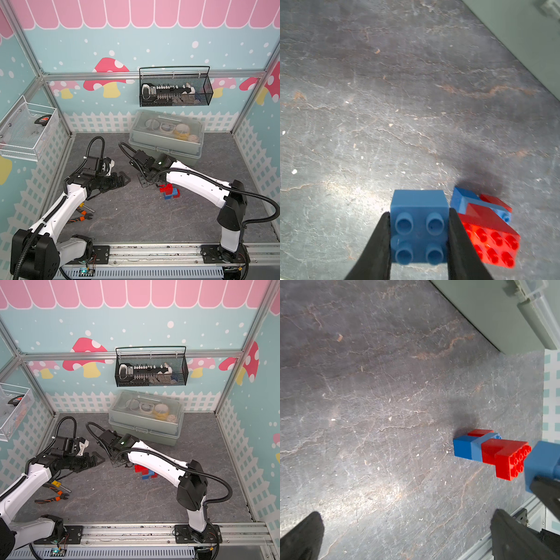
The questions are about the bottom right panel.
How far forward of the tool tip is the blue brick at 545,463, along the tool axis?
4.6 cm.

Is the tool tip left of the blue brick at 545,463?
Yes.

